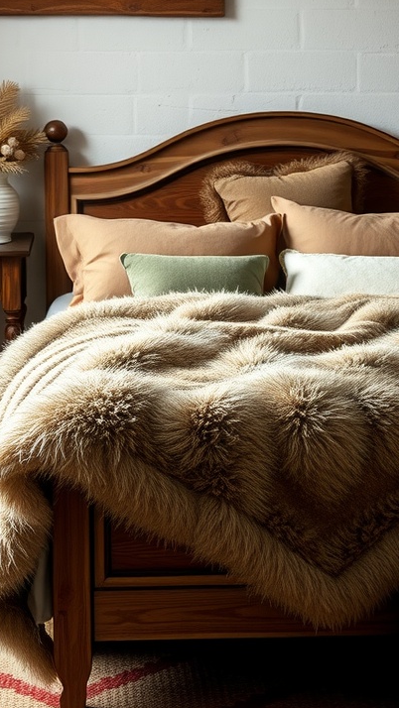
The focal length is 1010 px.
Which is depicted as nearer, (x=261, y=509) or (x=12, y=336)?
(x=261, y=509)

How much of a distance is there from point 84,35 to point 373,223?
1208mm

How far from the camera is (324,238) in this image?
310 centimetres

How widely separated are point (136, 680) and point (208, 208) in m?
1.86

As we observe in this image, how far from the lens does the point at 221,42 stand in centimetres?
350

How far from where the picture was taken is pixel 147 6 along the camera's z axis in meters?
3.43

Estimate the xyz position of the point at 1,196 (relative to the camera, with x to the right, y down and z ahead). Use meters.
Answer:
(-0.65, -0.52, 3.30)

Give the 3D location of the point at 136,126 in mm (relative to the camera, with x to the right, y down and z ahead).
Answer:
(-221, -800, 3532)

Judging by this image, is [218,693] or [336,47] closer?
[218,693]

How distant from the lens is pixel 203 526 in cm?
159

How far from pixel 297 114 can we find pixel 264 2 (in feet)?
1.35

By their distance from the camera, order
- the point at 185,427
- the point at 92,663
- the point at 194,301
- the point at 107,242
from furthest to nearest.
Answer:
the point at 107,242 → the point at 194,301 → the point at 92,663 → the point at 185,427

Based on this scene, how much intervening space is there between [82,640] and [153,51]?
2.35 meters

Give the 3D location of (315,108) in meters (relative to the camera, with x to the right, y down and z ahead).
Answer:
(0.41, -0.87, 3.56)

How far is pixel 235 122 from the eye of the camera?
346 cm

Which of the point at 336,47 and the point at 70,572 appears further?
the point at 336,47

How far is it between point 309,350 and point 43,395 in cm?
65

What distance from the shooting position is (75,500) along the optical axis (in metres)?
1.63

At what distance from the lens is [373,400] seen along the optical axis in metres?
1.70

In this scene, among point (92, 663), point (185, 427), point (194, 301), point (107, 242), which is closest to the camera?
point (185, 427)

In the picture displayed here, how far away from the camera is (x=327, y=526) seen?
1.68m

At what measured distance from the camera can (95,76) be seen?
11.5 feet

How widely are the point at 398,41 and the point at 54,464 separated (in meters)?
2.55
